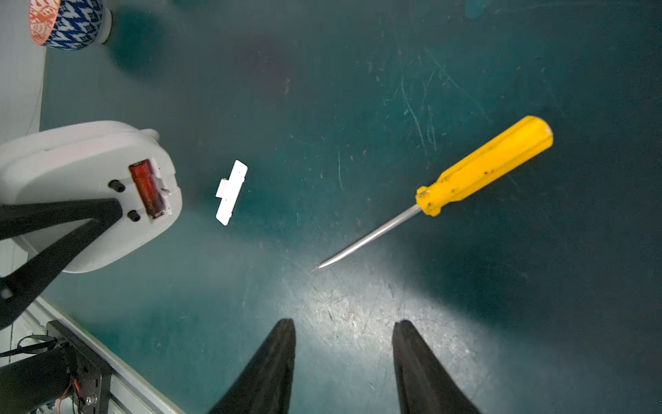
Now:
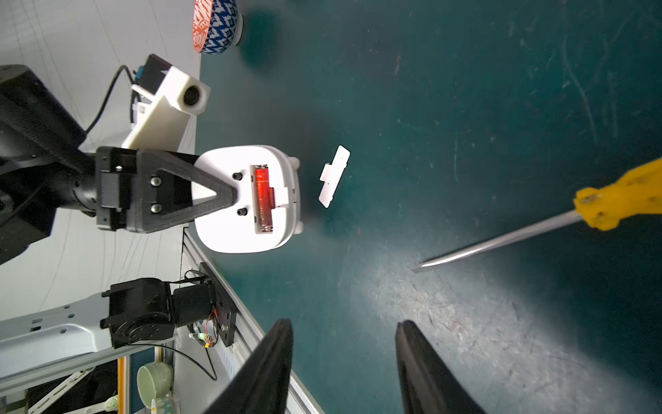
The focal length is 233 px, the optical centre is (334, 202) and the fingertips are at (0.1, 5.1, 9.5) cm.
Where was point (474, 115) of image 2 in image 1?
[351, 133]
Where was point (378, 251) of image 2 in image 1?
[280, 262]
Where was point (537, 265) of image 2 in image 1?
[401, 250]
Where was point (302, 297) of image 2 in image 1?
[202, 329]
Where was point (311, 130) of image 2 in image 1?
[204, 144]
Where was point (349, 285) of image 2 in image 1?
[254, 302]
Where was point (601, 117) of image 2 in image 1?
[427, 136]
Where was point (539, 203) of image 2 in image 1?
[398, 201]
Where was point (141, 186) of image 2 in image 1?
out of view
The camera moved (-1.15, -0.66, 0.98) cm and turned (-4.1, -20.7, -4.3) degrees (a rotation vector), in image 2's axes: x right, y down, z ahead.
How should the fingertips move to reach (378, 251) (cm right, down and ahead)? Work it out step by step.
In image 1: (280, 262)
Lens distortion: small
Without the rotation = (280, 262) rotated by (4.1, 20.7, 4.3) degrees = (362, 242)
Parallax in x = 362 - 378 = -16 px
Pixels from centre = 362 - 334 = 28 px
Depth = (focal length * move right - pixels from centre * move ahead) / parallax = (233 * (-1.15) - 28 * 0.98) / (-16) = (-267.95 - 27.44) / (-16) = -295.39 / (-16) = 18.5 cm
Right of the camera: about 3.4 cm
Down from the camera: about 3.6 cm
Offset = (right, down, depth) - fingertips = (3.4, 3.6, 18.5) - (0.1, 5.1, 9.5) = (3.3, -1.5, 9.0) cm
Between the fingers? no
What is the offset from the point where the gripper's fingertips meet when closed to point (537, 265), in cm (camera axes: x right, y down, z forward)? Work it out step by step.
In image 1: (401, 250)
Lens distortion: small
Without the rotation = (401, 250) rotated by (4.1, 20.7, 4.3) degrees = (502, 250)
Parallax in x = 502 - 537 = -35 px
Pixels from centre = 502 - 334 = 168 px
Depth = (focal length * move right - pixels from centre * move ahead) / parallax = (233 * (-1.15) - 168 * 0.98) / (-35) = (-267.95 - 164.64) / (-35) = -432.59 / (-35) = 12.4 cm
Right of the camera: about 10.8 cm
Down from the camera: about 3.1 cm
Offset = (right, down, depth) - fingertips = (10.8, 3.1, 12.4) - (0.1, 5.1, 9.5) = (10.7, -2.0, 2.9) cm
Between the fingers? no
